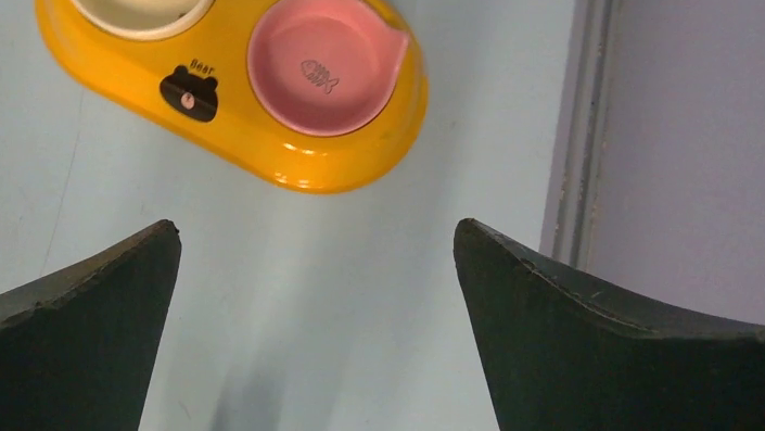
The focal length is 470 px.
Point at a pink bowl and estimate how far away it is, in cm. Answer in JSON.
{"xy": [327, 51], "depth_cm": 42.3}
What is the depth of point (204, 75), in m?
0.384
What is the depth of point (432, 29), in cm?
46.2
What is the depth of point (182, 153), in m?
0.416
